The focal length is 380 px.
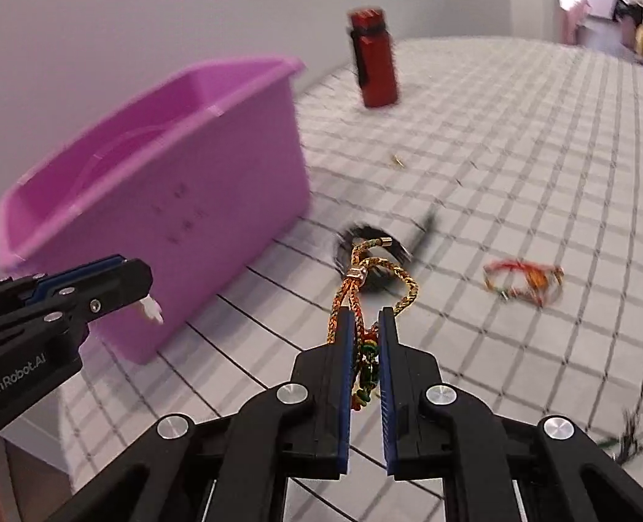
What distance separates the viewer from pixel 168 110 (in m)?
0.480

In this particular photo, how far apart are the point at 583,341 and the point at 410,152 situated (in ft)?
1.164

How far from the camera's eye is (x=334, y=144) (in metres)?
0.581

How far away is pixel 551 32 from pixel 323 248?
210.3 cm

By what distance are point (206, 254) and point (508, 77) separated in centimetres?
68.0

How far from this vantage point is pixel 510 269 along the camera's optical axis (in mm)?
334

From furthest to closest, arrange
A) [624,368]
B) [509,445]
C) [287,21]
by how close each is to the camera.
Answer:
[287,21]
[624,368]
[509,445]

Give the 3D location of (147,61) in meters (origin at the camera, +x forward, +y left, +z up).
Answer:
(0.512, 0.298, 0.319)

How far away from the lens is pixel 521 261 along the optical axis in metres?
0.335

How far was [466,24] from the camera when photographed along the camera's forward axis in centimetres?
123.0

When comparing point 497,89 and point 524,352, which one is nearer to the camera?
point 524,352

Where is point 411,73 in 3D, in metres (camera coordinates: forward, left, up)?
(0.750, -0.193, 0.417)

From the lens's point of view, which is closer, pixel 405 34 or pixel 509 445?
pixel 509 445

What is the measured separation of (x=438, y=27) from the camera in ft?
3.570

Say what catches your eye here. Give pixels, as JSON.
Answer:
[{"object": "braided cord bracelet", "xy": [357, 279]}]

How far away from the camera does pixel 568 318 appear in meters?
0.279

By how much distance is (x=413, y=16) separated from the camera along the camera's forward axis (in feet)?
3.168

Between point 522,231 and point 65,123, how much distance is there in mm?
643
